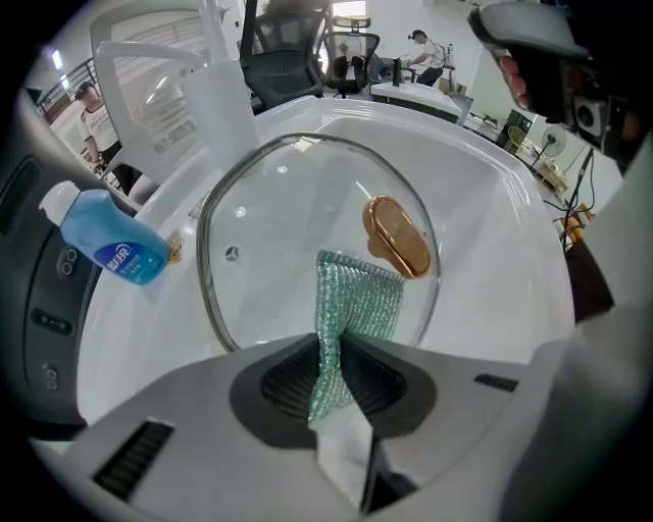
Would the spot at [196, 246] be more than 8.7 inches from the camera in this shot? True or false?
false
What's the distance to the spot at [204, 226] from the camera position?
4 inches
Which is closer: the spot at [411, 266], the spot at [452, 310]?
the spot at [411, 266]
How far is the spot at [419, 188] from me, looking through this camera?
9 inches
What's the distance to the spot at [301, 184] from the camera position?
8 inches
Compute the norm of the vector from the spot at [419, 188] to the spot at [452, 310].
8 inches
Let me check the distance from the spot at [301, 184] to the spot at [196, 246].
6 inches
